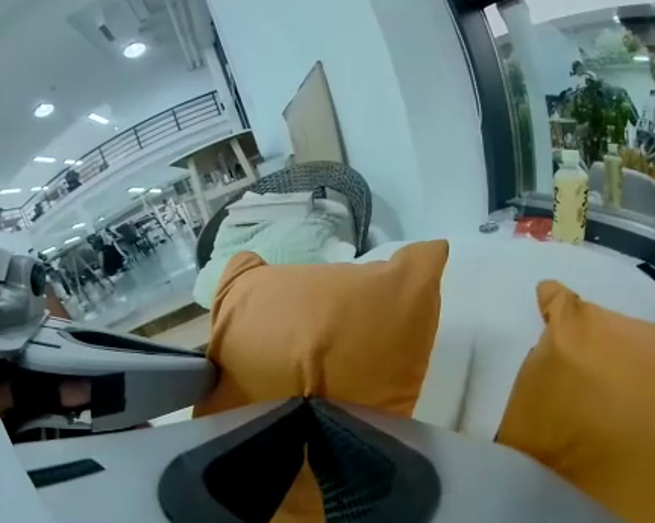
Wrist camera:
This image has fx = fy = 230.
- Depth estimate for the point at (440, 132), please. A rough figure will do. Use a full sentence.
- The z-distance from the camera to the point at (440, 132) is 47 cm.
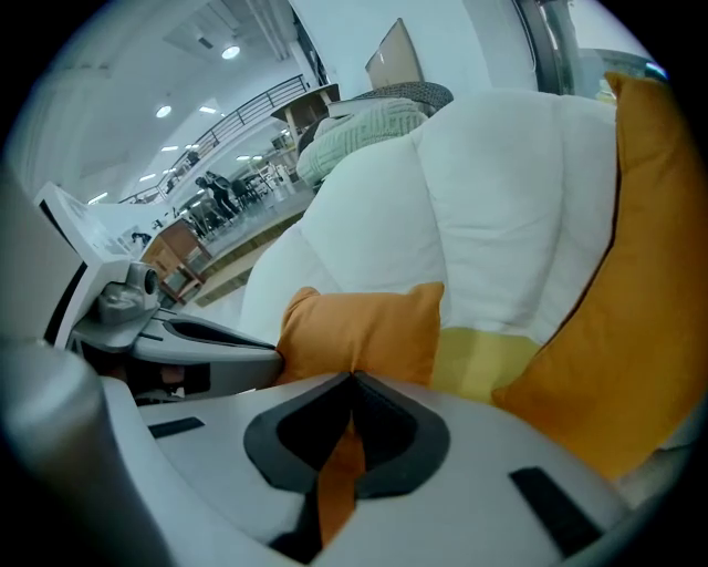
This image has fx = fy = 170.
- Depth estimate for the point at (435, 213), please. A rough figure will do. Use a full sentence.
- The z-distance from the camera to the point at (435, 213) is 22 cm.
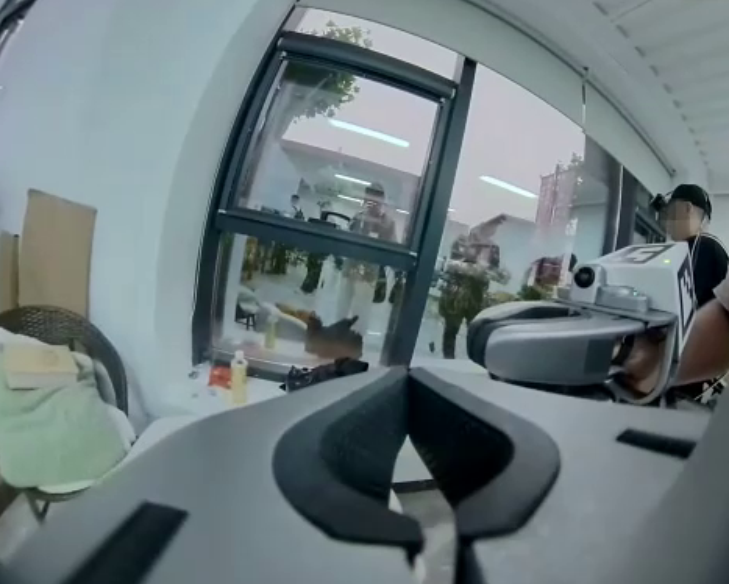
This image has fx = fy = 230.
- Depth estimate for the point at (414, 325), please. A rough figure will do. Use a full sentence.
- The z-distance from the camera to the point at (414, 325) is 103 cm.
